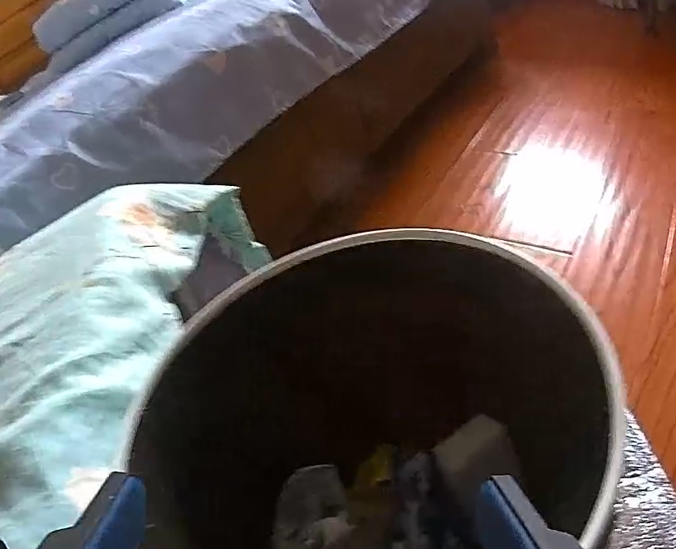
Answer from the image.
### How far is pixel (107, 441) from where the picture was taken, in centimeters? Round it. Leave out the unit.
20

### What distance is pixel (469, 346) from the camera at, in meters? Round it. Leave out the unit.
0.26

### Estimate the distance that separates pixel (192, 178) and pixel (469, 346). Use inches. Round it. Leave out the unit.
24

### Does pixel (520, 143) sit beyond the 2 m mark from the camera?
No

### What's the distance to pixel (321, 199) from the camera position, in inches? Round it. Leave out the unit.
41

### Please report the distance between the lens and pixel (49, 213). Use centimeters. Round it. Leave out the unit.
59

